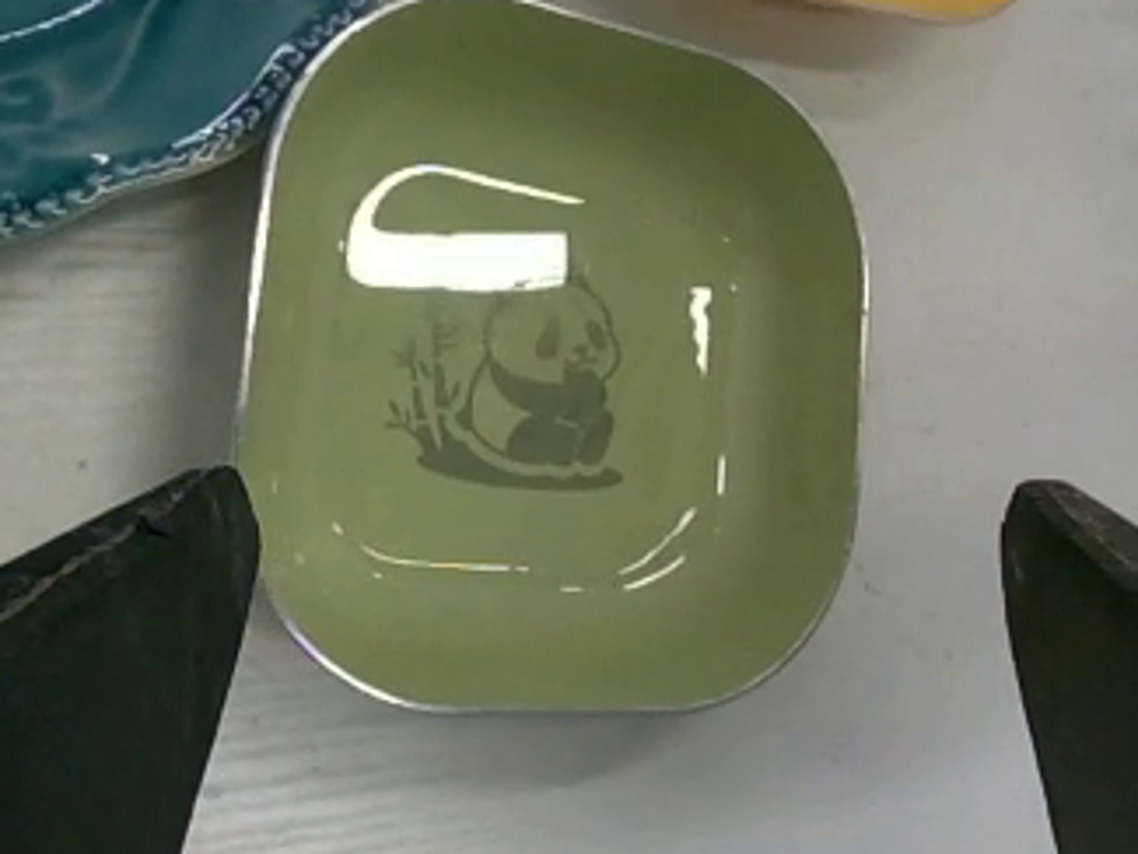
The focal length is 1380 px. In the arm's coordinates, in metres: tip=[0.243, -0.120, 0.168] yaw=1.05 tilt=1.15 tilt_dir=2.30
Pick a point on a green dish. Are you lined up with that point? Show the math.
Green dish: at (551, 358)
Where the gripper would land if lowered straight down: (216, 536)
Offset right in the picture ≈ 0.072 m
Offset up in the picture ≈ 0.040 m
Picture right, in the arm's axes = (cos(yaw), sin(yaw)) = (cos(1.05), sin(1.05)) = (0.498, 0.867)
Picture up, in the arm's axes = (-sin(yaw), cos(yaw)) = (-0.867, 0.498)
Move = offset right × picture right + offset up × picture up = 0.072 × (0.498, 0.867) + 0.040 × (-0.867, 0.498) = (0.001, 0.082) m
New position = tip + move = (0.243, -0.120) + (0.001, 0.082) = (0.244, -0.038) m
Distance to move = √(0.001² + 0.082²) = 0.082 m
Lined up (within 0.02 m)? 0.082 ≥ 0.02, so no
